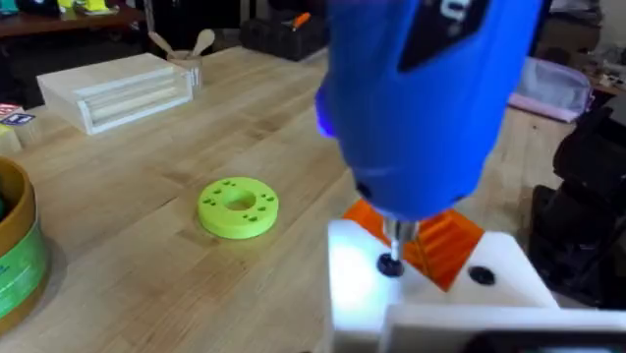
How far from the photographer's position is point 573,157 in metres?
0.365

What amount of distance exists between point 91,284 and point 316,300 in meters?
0.207

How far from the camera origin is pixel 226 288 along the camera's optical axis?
13.22 inches

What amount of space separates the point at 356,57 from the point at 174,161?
46.3cm

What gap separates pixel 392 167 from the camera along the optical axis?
0.081 meters

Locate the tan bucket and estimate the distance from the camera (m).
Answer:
[16, 250], 0.260 m

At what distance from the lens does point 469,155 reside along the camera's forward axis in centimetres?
8.0

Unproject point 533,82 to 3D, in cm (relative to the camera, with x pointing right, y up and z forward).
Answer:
(50.5, 21.6, 82.7)

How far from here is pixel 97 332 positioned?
0.944 feet

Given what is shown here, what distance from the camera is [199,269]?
35.0cm

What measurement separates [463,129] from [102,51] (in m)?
3.343

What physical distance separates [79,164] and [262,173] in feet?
0.775

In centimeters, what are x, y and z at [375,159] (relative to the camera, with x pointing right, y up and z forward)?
(1.4, 0.4, 8.2)

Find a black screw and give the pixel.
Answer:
[391,265]

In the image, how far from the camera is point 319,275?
0.361 m

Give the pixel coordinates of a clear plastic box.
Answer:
(121, 89)

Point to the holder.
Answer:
(451,250)

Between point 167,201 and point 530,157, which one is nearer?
point 167,201

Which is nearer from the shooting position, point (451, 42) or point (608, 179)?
point (451, 42)

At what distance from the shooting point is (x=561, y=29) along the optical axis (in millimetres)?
1840
